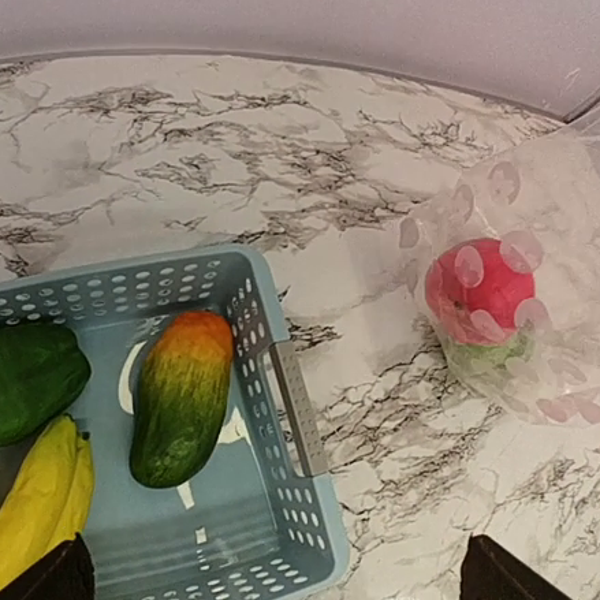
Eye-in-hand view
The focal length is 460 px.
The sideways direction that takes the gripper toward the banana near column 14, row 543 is left.
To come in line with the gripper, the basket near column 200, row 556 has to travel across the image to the right.
